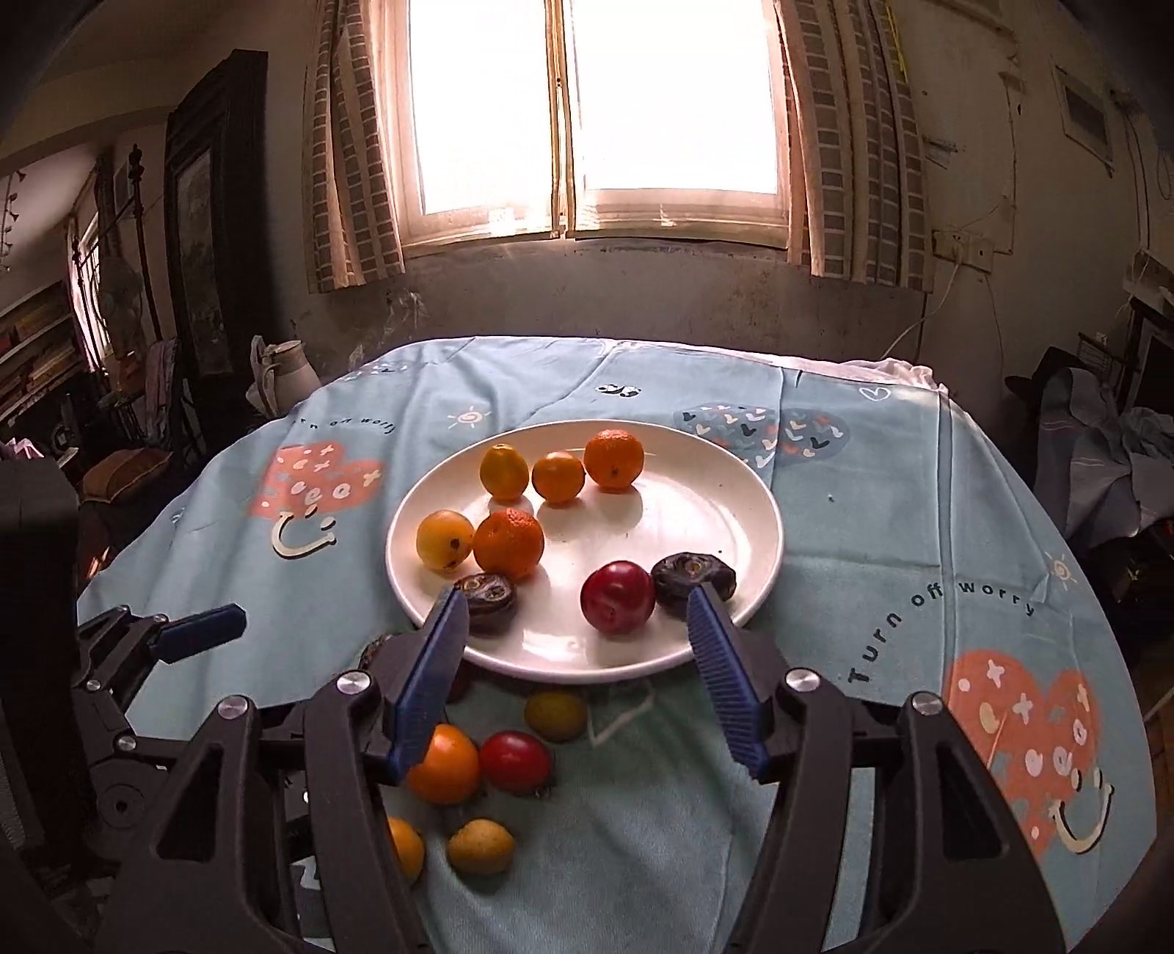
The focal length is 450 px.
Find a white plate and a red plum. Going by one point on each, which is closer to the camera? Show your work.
White plate: at (742, 505), depth ≈ 30.3 cm
Red plum: at (616, 596), depth ≈ 21.8 cm
Comparison: 21.8 < 30.3
Closer: red plum
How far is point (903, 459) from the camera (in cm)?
33.2
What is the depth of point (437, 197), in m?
1.091
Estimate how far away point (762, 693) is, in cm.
7.4
